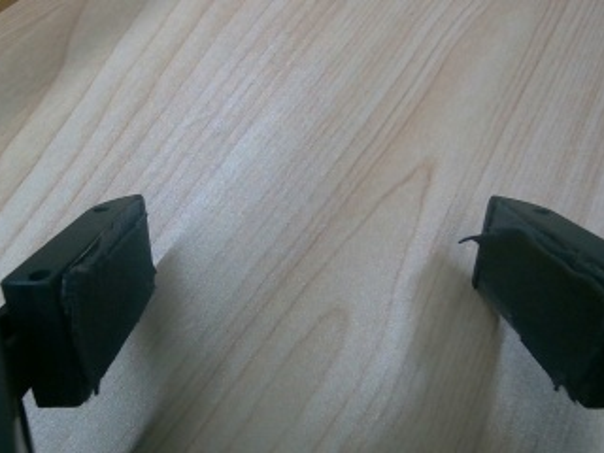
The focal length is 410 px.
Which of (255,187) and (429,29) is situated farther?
(429,29)

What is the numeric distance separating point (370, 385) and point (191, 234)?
0.188 ft

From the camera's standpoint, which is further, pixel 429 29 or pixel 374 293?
pixel 429 29

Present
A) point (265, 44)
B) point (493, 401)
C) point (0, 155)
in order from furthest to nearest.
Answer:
point (265, 44) → point (0, 155) → point (493, 401)

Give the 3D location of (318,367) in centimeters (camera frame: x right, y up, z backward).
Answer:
(0.4, -3.2, -9.4)

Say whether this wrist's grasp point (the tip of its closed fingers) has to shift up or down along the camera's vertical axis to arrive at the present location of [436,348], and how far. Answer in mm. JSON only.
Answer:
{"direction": "down", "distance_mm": 27}

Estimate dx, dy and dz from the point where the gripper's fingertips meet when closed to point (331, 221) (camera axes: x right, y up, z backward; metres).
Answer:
(0.003, 0.003, 0.003)

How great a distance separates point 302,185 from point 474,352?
59mm

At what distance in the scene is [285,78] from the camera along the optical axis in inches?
5.07

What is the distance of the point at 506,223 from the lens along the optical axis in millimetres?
84

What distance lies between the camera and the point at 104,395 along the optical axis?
0.090 metres

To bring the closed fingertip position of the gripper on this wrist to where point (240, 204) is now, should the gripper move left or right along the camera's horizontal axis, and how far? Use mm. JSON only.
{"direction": "left", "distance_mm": 21}

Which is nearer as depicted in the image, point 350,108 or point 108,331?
point 108,331

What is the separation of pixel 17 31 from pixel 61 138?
0.166 feet

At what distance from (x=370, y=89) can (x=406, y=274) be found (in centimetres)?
6.0

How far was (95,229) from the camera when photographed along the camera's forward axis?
7.4cm

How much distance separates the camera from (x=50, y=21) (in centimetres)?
13.5

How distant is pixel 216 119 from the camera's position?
121mm

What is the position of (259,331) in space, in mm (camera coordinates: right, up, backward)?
(-10, -25, -97)

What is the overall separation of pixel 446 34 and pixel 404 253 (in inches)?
3.22

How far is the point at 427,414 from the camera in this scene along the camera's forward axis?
91 millimetres

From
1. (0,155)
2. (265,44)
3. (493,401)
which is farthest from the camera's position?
(265,44)

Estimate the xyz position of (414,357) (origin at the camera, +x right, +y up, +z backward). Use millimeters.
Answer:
(26, -30, -96)

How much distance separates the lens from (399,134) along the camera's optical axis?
122mm

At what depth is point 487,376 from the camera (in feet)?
0.312

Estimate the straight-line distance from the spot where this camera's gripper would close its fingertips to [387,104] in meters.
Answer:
0.047

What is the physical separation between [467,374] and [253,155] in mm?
78
